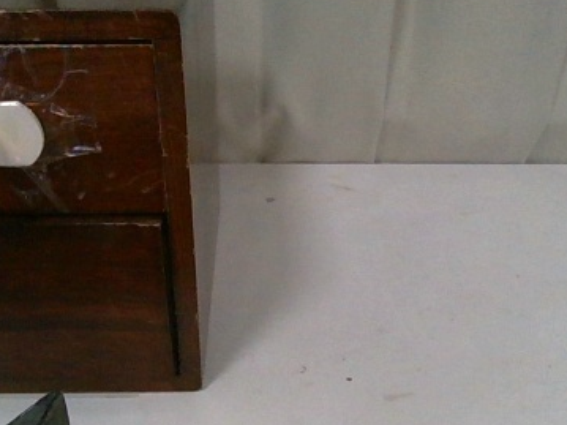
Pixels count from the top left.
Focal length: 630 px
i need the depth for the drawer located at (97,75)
0.275 m.
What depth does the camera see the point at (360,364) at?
0.394 m.
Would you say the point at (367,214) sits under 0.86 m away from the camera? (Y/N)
Y.
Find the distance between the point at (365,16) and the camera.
0.594 m.
